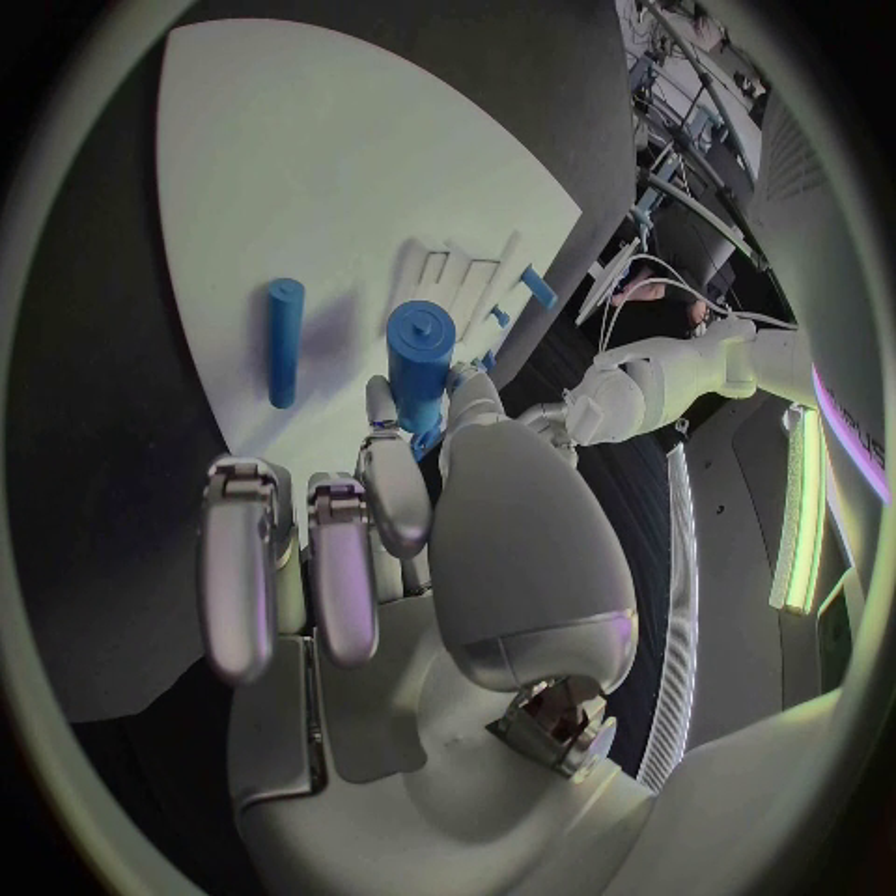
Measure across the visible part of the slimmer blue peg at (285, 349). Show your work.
Actual size: about 4.9 cm
Endpoints: (285, 279), (285, 407)
Size in the image = 407 - 279 = 128 px
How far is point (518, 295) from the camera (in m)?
0.271
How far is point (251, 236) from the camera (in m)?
0.061
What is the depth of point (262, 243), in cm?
6.6
